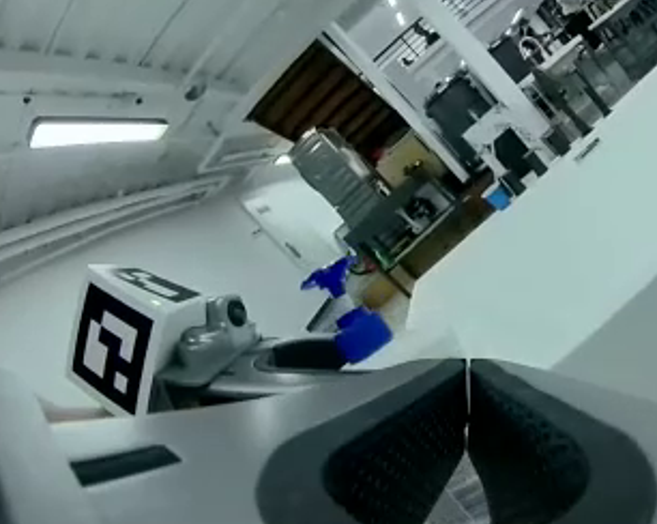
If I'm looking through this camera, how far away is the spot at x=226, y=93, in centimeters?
320.6
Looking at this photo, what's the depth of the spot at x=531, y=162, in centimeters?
82.4
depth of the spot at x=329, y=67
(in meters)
3.670
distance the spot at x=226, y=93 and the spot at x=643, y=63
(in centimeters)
433.0
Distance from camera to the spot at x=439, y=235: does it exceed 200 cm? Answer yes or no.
Yes.
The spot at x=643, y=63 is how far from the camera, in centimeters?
175.2
